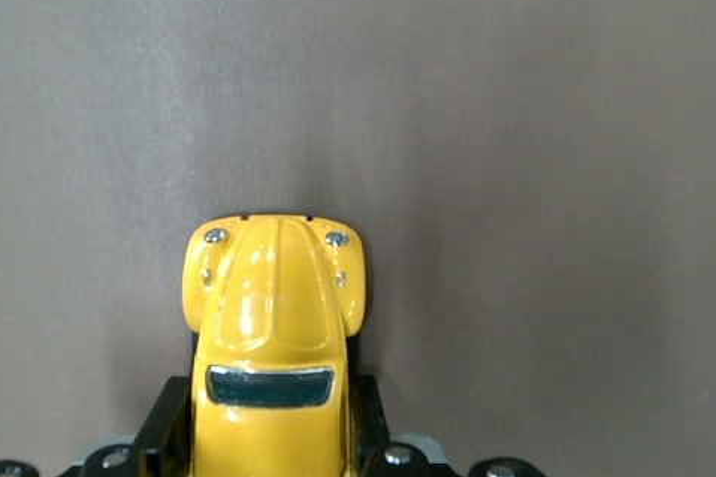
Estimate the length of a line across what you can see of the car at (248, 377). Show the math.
Actual span ≈ 3.5 cm
Opposite edges: (192, 377), (349, 377)
Span in pixels = 349 - 192 = 157 px
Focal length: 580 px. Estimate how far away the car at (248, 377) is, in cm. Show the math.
Depth = focal length · actual span / span in pixels = 580 · 3.5 / 157 = 12.9 cm
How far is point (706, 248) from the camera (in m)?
0.155
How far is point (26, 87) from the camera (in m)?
0.155
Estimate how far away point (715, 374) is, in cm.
15.7
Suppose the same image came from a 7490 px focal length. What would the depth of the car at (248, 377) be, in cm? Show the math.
Depth = focal length · actual span / span in pixels = 7490 · 3.5 / 157 = 167.0 cm
